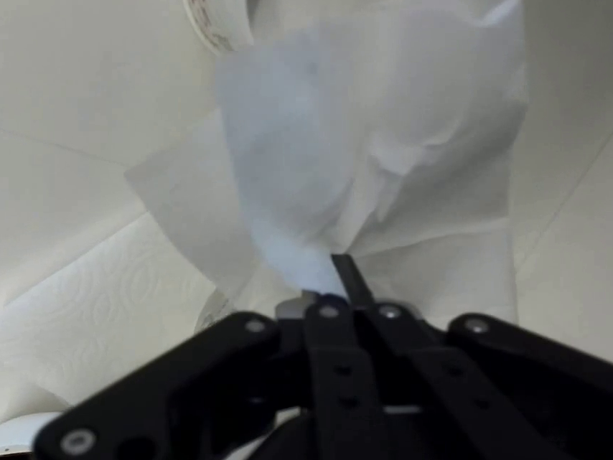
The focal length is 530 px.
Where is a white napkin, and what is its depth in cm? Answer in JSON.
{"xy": [365, 123], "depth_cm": 15.5}
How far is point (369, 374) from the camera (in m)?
0.096
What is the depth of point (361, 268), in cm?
16.6
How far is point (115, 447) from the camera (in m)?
0.085
